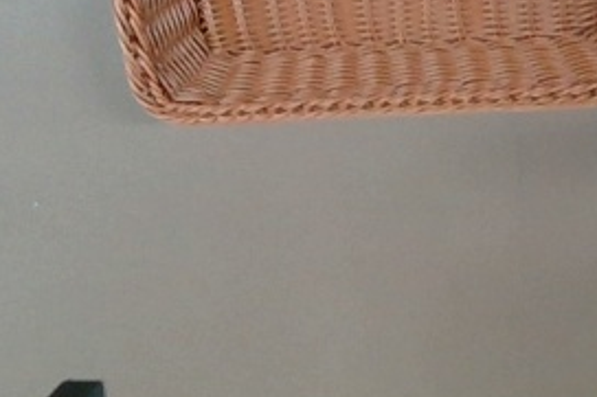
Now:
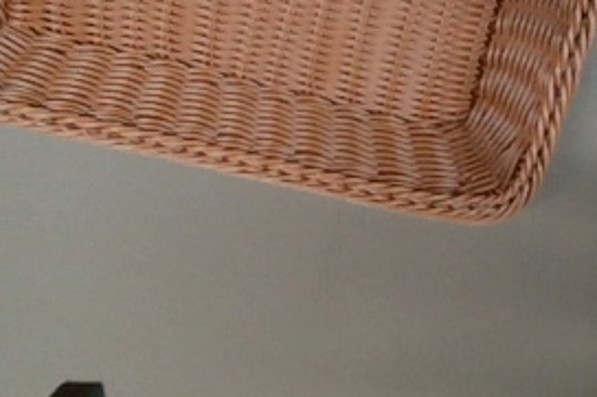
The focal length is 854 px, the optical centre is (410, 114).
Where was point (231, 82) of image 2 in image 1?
[395, 47]
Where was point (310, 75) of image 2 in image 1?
[458, 23]
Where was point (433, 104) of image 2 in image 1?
[570, 15]
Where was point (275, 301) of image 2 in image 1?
[487, 231]
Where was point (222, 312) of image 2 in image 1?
[446, 252]
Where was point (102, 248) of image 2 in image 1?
[332, 221]
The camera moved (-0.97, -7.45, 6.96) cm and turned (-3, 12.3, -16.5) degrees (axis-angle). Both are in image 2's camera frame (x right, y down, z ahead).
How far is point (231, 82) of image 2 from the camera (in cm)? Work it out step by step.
In image 1: (395, 47)
Lens distortion: small
With the camera's turn undone = (395, 47) rotated by (3, -12.3, 16.5) degrees = (237, -28)
Disparity in y = -28 - 82 = -110 px
Pixels from centre = -28 - 114 = -142 px
Depth = (focal length * move down - pixels from centre * move ahead) / disparity = (854 * (-7.45) - (-142) * 6.96) / (-110) = (-6362.3 - (-988.32)) / (-110) = -5373.98 / (-110) = 48.9 cm
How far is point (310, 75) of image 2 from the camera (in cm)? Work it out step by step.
In image 1: (458, 23)
Lens distortion: small
With the camera's turn undone = (458, 23) rotated by (3, -12.3, 16.5) degrees = (307, -32)
Disparity in y = -32 - 75 = -107 px
Pixels from centre = -32 - 114 = -146 px
Depth = (focal length * move down - pixels from centre * move ahead) / disparity = (854 * (-7.45) - (-146) * 6.96) / (-107) = (-6362.3 - (-1016.16)) / (-107) = -5346.14 / (-107) = 50.0 cm
